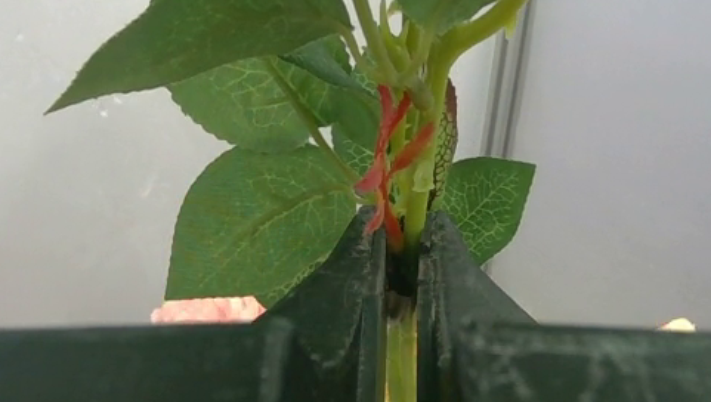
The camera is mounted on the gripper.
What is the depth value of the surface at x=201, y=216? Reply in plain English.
14.3 cm, roughly.
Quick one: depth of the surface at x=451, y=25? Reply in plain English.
Looks like 9.9 cm.
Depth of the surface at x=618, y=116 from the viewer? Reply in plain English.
Its depth is about 66.4 cm.
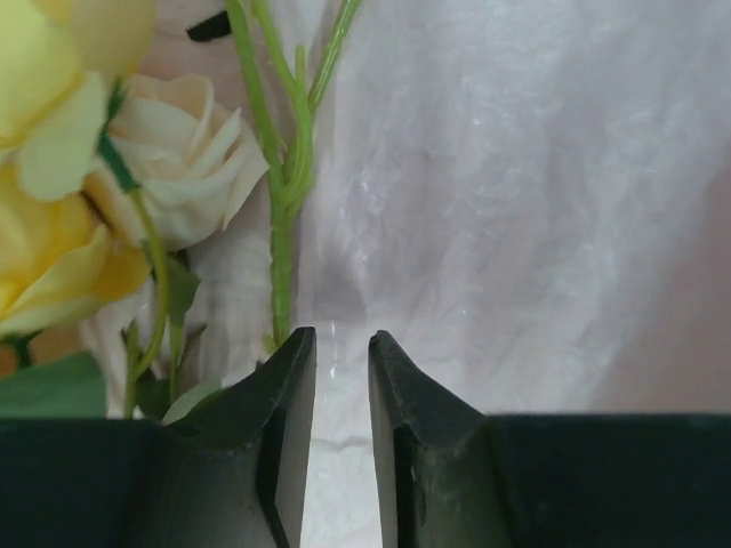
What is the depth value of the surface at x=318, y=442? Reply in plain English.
17.5 cm, roughly.
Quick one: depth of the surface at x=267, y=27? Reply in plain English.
Looks like 11.7 cm.
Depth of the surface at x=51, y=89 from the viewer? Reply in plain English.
Its depth is about 7.3 cm.
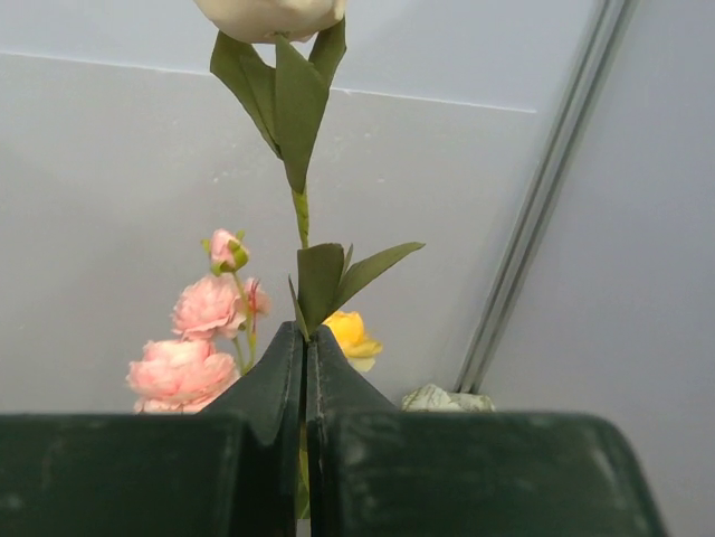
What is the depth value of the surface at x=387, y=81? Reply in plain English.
59.2 cm, roughly.
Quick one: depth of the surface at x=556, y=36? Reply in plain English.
Looks like 62.0 cm.
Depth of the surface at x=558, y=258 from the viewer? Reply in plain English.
Its depth is about 70.9 cm.
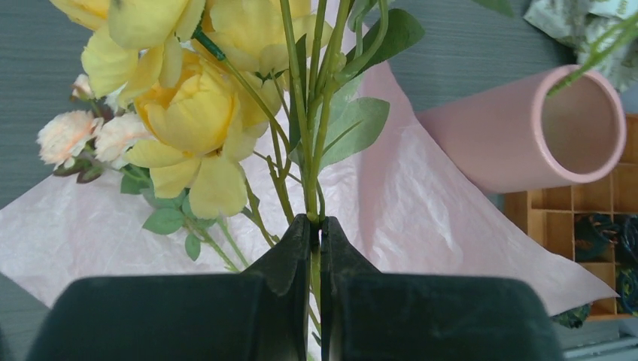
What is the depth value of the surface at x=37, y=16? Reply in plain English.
39.4 cm, roughly.
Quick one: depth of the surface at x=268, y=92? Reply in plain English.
Looks like 12.7 cm.
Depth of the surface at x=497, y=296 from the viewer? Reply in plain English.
Its depth is about 3.2 cm.
